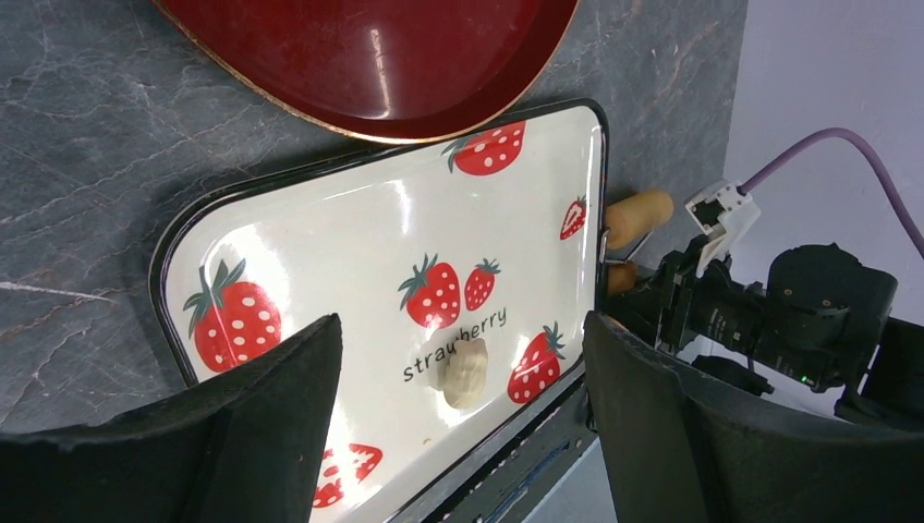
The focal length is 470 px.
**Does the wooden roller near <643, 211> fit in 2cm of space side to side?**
no

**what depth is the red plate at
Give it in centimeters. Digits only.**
26.4

